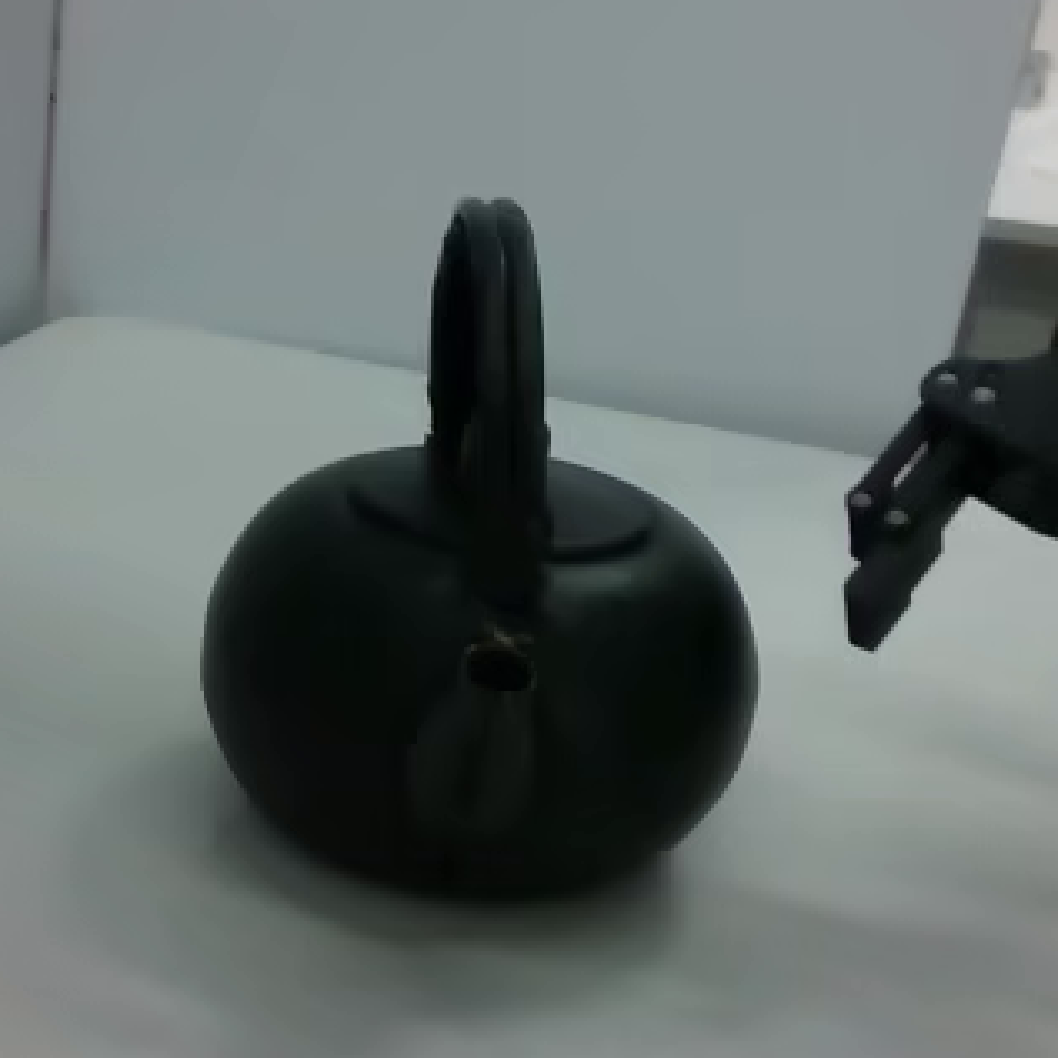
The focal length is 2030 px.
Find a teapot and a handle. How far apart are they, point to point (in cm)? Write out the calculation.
Teapot: at (478, 659), depth: about 42.8 cm
Handle: at (485, 315), depth: about 42.4 cm
Offset in the image plane: about 7.2 cm
Depth offset = 42.8 - 42.4 = 0.4 cm
Distance = sqrt(offset in the image plane^2 + depth offset^2) = sqrt(7.2^2 + 0.4^2) = 7.2 cm
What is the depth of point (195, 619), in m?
0.622
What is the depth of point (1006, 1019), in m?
0.455
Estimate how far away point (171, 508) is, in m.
0.708
